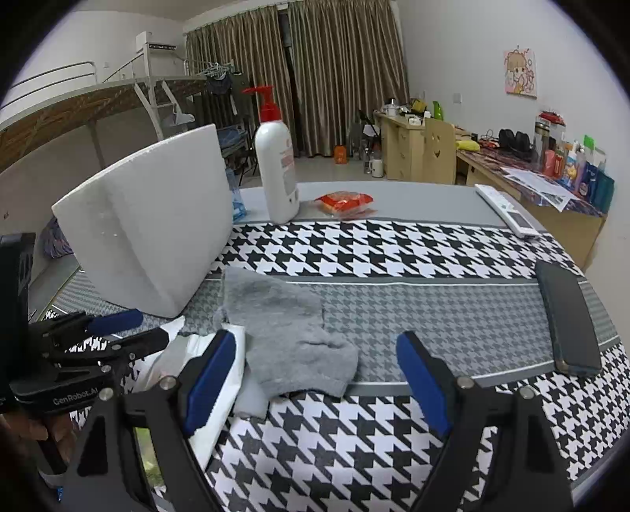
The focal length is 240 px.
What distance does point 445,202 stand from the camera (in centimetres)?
36.7

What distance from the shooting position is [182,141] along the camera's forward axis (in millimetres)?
194

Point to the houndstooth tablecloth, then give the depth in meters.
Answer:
[394,252], 0.269 meters

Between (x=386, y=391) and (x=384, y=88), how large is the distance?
3895 millimetres

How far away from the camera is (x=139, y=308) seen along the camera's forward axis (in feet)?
0.729

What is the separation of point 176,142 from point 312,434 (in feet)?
0.903

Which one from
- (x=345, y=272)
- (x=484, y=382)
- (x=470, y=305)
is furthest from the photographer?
(x=345, y=272)

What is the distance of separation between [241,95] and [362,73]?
1.773 metres

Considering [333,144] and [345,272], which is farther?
[333,144]

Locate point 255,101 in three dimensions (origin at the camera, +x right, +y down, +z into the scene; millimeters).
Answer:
(-933, -2585, 2996)

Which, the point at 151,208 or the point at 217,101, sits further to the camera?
the point at 217,101

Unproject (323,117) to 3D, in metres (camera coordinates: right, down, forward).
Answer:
(0.109, -2.233, 3.092)

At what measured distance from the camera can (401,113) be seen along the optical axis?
85.26 inches

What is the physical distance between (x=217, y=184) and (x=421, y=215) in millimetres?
291

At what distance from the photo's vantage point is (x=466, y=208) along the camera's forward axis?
34.6cm

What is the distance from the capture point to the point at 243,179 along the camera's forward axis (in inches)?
117.92

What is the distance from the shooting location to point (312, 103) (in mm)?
2989

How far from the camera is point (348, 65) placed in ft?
8.363
